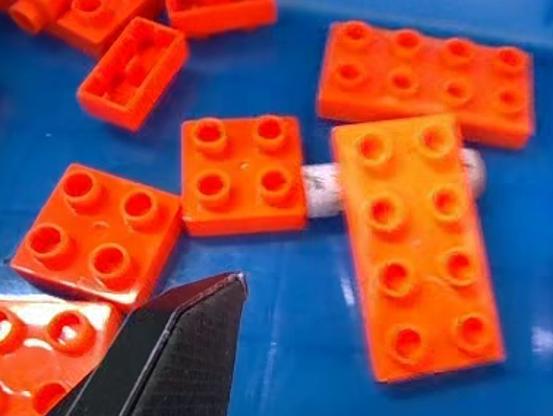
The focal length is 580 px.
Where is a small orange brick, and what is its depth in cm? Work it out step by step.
Position in the image: (242, 164)
Endpoints: (182, 178), (300, 172)
Size in the image = sqrt((300 - 182)^2 + (178 - 172)^2) = 118 px
Real size ≈ 3.2 cm
Depth = focal length * real size / size in the image = 580 * 3.2 / 118 = 15.7 cm
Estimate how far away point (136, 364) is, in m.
0.069
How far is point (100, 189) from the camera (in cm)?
14.8
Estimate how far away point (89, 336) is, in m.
0.134
